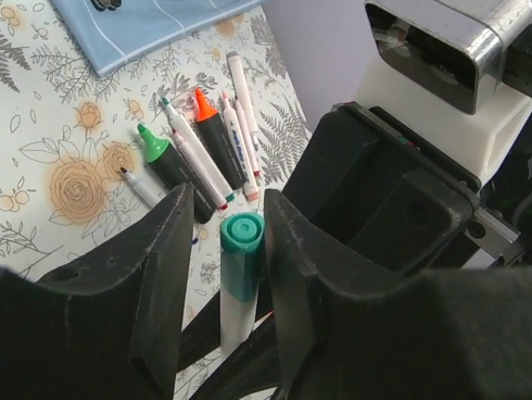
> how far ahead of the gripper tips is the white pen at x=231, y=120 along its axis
The white pen at x=231, y=120: 21.1 cm.
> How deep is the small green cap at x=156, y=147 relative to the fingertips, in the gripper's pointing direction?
Roughly 12.7 cm.
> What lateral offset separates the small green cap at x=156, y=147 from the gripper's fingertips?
5.7 cm left.
